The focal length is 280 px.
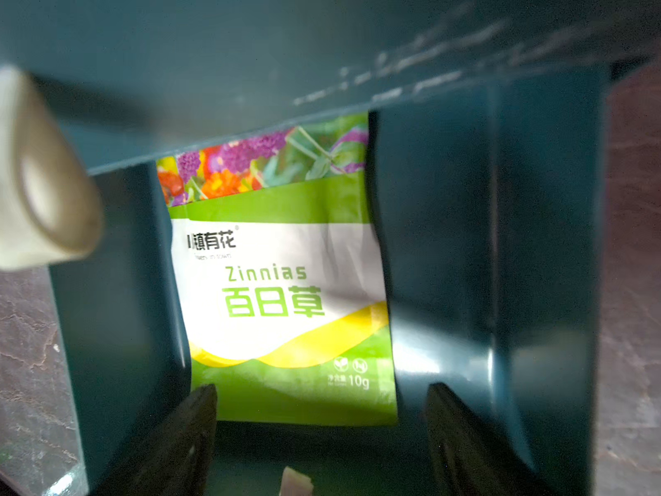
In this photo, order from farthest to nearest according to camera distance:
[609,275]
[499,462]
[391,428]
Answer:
[391,428] → [609,275] → [499,462]

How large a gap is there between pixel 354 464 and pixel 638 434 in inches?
4.87

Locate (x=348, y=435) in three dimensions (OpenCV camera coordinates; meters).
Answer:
(0.010, 0.095, 0.153)

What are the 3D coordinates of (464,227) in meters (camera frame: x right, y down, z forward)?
(0.059, -0.009, 0.127)

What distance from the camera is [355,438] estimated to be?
15.3cm

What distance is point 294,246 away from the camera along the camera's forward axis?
0.140m

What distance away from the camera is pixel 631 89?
0.108m

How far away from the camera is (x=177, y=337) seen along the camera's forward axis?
0.568 ft

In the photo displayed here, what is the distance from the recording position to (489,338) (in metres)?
0.131

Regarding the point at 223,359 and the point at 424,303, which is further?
the point at 223,359

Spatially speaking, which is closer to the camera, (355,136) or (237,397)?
(355,136)

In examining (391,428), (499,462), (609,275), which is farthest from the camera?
(391,428)

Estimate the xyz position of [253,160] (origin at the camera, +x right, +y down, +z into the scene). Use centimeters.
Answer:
(-3.8, -4.0, 13.5)

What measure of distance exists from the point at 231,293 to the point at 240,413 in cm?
7.0

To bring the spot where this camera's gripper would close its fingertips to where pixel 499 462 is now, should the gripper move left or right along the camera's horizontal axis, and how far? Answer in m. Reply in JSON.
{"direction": "right", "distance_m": 0.042}

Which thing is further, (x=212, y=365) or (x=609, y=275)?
(x=212, y=365)

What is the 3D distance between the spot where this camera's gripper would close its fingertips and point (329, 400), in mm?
61

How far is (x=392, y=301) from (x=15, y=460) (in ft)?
1.253

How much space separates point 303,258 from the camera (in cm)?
14.0

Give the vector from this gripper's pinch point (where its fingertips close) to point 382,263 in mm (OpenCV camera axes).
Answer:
(29, -42, 42)

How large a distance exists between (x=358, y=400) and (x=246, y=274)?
0.085 m

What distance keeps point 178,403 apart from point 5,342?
0.194 metres

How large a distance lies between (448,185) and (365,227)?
4.0 centimetres

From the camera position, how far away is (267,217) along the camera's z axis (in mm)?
139

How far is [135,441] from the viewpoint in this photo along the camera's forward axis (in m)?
0.154

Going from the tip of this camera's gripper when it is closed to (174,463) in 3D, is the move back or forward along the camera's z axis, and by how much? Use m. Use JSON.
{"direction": "back", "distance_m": 0.025}

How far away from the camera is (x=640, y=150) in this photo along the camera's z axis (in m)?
0.110
